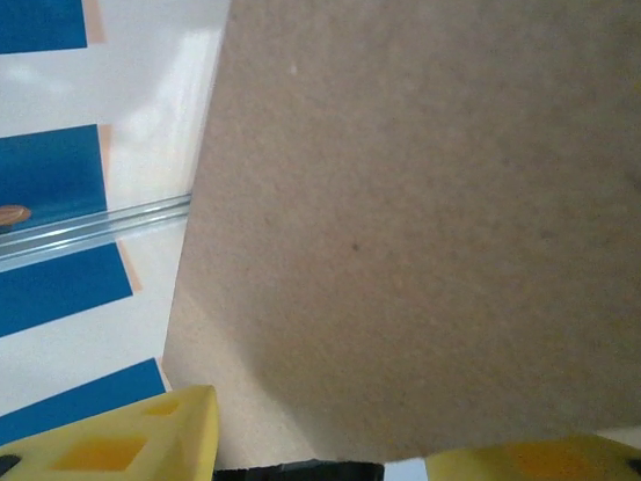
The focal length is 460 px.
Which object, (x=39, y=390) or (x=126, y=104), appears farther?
(x=39, y=390)

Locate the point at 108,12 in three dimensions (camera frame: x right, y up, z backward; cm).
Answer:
(-18.7, 20.2, -39.4)

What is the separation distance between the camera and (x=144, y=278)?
0.758 m

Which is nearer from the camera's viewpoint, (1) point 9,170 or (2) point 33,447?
(2) point 33,447

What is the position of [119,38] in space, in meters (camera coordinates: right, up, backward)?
(-0.191, 0.192, -0.426)

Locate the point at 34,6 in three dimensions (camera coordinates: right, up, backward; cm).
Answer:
(-23.2, 19.0, -36.1)

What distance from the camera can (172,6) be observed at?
41.6cm

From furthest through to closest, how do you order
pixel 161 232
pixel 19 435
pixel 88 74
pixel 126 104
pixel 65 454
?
pixel 161 232
pixel 19 435
pixel 126 104
pixel 88 74
pixel 65 454

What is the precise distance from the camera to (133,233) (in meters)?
0.777

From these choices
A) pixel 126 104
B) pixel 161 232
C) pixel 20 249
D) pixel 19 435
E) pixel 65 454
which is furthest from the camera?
pixel 161 232

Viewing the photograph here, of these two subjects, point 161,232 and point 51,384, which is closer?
point 51,384

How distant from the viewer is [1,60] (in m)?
0.396

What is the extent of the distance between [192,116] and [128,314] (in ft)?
1.130

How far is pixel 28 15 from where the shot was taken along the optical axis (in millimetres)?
367

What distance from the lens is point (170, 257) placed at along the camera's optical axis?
787 millimetres

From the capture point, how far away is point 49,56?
16.24 inches

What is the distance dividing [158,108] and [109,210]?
0.885 feet

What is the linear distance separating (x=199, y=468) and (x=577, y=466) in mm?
59

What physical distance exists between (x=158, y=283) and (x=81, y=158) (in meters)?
0.259

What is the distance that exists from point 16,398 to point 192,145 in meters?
0.437

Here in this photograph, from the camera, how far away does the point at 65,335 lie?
68.6 centimetres

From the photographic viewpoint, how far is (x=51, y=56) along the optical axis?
41.3 centimetres
